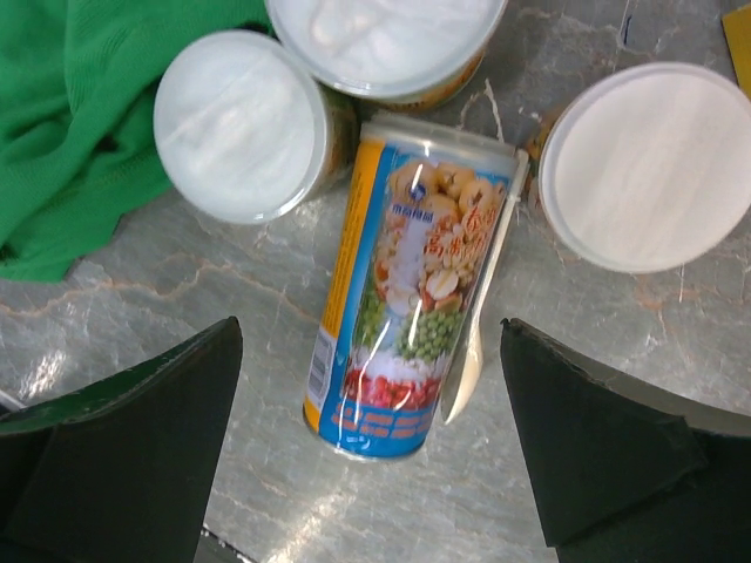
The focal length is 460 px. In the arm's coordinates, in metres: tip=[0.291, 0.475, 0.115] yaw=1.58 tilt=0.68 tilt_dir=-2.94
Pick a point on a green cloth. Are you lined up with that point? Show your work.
Green cloth: pixel (85, 63)
Spot straight below the gripper: (382, 308)
Gap right in the image ≈ -0.135 m
Gap up in the image ≈ 0.099 m
Image right, in the arm's axes = (cos(yaw), sin(yaw)) = (cos(1.58), sin(1.58)) = (-0.009, 1.000)
Image up, in the arm's axes = (-sin(yaw), cos(yaw)) = (-1.000, -0.009)
Move = gap right × image right + gap up × image up = -0.135 × (-0.009, 1.000) + 0.099 × (-1.000, -0.009) = (-0.098, -0.136) m
New position = tip + move = (0.291, 0.475) + (-0.098, -0.136) = (0.193, 0.339) m
Length of the move = √((-0.098)² + (-0.136)²) = 0.168 m
Lined up (within 0.02 m)? 0.168 ≥ 0.02, so no
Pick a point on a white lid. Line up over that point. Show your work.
White lid: pixel (645, 167)
Spot straight below the gripper: (382, 308)
Gap right in the image ≈ 0.085 m
Gap up in the image ≈ 0.053 m
Image right, in the arm's axes = (cos(yaw), sin(yaw)) = (cos(1.58), sin(1.58)) = (-0.009, 1.000)
Image up, in the arm's axes = (-sin(yaw), cos(yaw)) = (-1.000, -0.009)
Move = gap right × image right + gap up × image up = 0.085 × (-0.009, 1.000) + 0.053 × (-1.000, -0.009) = (-0.054, 0.085) m
New position = tip + move = (0.291, 0.475) + (-0.054, 0.085) = (0.237, 0.560) m
Length of the move = √((-0.054)² + 0.085²) = 0.101 m
Lined up already (within 0.02 m)? 0.101 ≥ 0.02, so no
